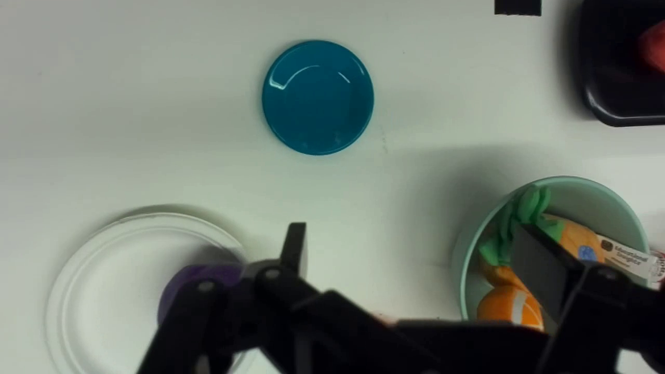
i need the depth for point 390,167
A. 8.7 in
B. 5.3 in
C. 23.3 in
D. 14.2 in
D. 14.2 in

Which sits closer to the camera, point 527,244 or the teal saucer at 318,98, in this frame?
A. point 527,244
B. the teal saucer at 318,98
A. point 527,244

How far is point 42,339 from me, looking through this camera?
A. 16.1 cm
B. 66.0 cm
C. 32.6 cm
C. 32.6 cm

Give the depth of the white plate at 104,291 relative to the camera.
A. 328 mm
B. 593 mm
A. 328 mm

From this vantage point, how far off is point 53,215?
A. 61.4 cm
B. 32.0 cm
B. 32.0 cm

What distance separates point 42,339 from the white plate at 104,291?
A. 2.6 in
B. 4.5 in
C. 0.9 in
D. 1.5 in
A. 2.6 in

